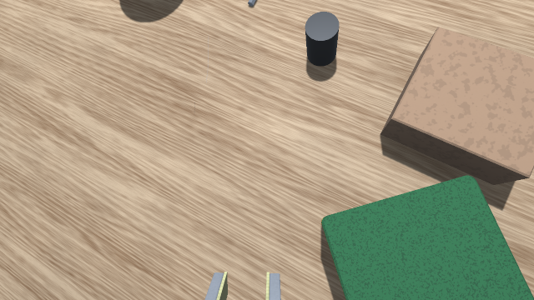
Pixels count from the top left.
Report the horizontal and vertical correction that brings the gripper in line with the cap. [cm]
3.9 centimetres to the right, 11.1 centimetres up
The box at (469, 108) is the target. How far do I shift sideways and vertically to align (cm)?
10.8 centimetres to the right, 7.0 centimetres up
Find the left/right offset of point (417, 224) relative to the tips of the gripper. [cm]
7.4 centimetres to the right
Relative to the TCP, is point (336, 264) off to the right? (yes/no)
yes
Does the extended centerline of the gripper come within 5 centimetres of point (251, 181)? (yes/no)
yes
